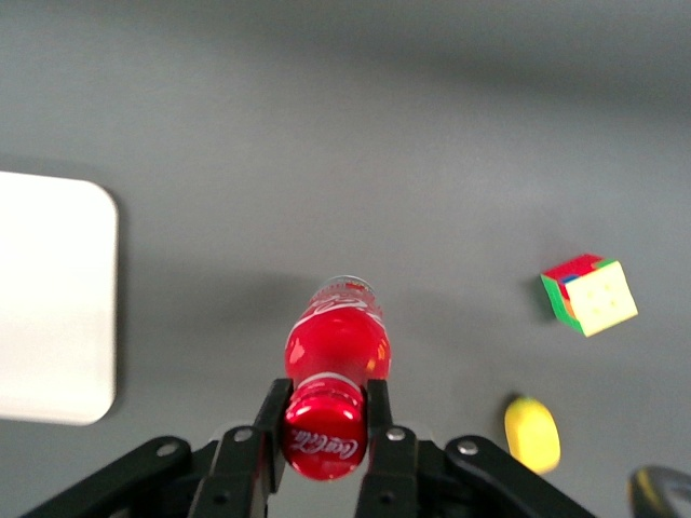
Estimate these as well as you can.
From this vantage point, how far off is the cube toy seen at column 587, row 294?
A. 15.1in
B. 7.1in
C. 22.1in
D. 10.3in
A
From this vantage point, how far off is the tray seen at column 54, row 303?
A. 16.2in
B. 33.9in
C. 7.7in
A
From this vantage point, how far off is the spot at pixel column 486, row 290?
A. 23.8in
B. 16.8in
B
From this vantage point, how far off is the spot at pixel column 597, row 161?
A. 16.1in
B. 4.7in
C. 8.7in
A
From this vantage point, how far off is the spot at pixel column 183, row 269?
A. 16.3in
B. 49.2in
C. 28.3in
A
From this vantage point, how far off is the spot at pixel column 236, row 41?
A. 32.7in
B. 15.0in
B
